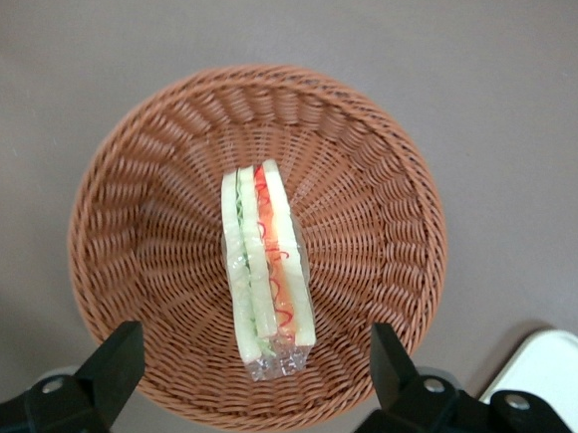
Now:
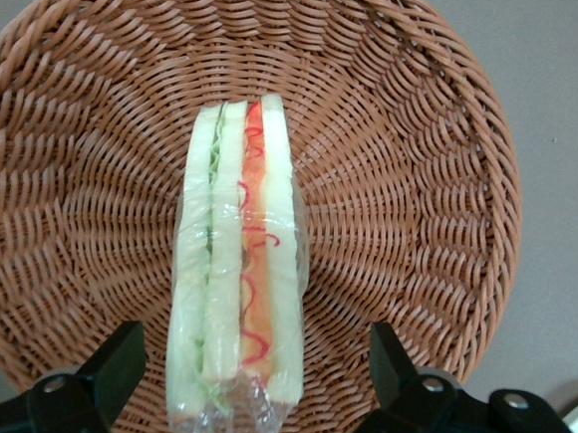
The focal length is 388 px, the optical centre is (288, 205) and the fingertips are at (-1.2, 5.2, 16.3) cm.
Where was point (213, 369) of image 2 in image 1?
[263, 331]
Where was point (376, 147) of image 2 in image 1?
[344, 181]
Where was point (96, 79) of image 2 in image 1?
[150, 166]
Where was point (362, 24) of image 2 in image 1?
[320, 108]
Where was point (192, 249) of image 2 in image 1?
[238, 268]
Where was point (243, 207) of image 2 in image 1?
[263, 237]
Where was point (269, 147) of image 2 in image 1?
[273, 196]
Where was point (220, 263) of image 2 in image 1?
[256, 273]
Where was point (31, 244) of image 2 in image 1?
[121, 283]
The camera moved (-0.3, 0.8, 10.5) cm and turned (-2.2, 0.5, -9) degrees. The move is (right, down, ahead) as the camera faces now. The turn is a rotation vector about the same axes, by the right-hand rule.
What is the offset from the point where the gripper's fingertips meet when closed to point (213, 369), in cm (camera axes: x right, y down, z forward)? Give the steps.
Match in image 1: (263, 331)
Lens distortion: small
Corrected for the turn = (263, 331) rotated by (2.2, -0.5, 9) degrees = (242, 309)
Shift in y = 309 - 369 = -60 px
Pixels from centre = 309 - 205 = 104 px
Depth = (focal length * move down - pixels from centre * move ahead) / shift = (388 * 0.8 - 104 * 10.5) / (-60) = (310.4 - 1092) / (-60) = -781.6 / (-60) = 13.0 cm
Right of the camera = (x - centre x) * depth / focal length = (213 - 288) * 13.0 / 388 = -2.5 cm
Down from the camera = (y - centre y) * depth / focal length = (369 - 205) * 13.0 / 388 = 5.5 cm
From the fingertips = (right, down, depth) - fingertips = (-2.5, 5.5, 13.0) - (-1.2, 5.2, 16.3) = (-1.3, 0.3, -3.3) cm
Between the fingers? maybe
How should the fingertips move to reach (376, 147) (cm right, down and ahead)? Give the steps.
Match in image 1: (344, 181)
Lens distortion: small
Corrected for the turn = (344, 181) rotated by (2.2, -0.5, 9) degrees = (345, 175)
Shift in x = 345 - 376 = -31 px
Pixels from centre = 345 - 288 = 57 px
Depth = (focal length * move right - pixels from centre * move ahead) / shift = (388 * (-0.3) - 57 * 10.5) / (-31) = (-116.4 - 598.5) / (-31) = -714.9 / (-31) = 23.1 cm
Right of the camera = (x - centre x) * depth / focal length = (376 - 288) * 23.1 / 388 = 5.2 cm
Down from the camera = (y - centre y) * depth / focal length = (147 - 205) * 23.1 / 388 = -3.5 cm
From the fingertips = (right, down, depth) - fingertips = (5.2, -3.5, 23.1) - (-1.2, 5.2, 16.3) = (6.4, -8.7, 6.8) cm
Between the fingers? no
